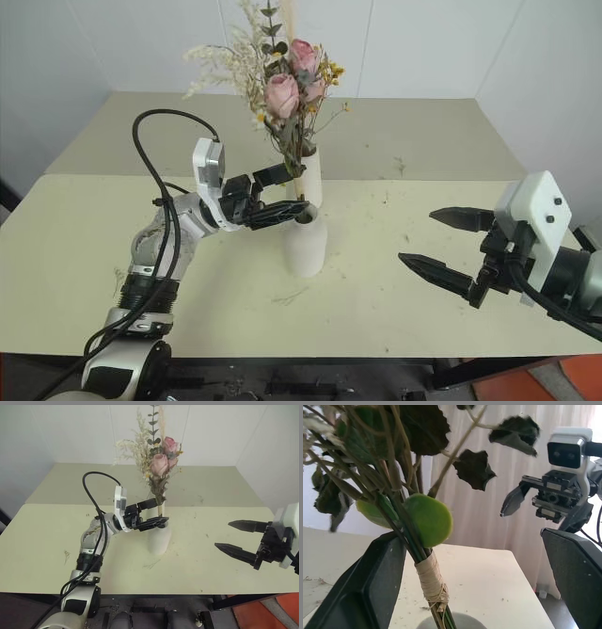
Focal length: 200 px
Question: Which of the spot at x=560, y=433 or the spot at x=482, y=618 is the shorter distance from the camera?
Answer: the spot at x=560, y=433

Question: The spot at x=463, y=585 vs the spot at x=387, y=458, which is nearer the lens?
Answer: the spot at x=387, y=458

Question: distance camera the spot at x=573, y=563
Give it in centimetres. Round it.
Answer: ~8 cm

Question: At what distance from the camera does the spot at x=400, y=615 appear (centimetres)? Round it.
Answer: ~33 cm

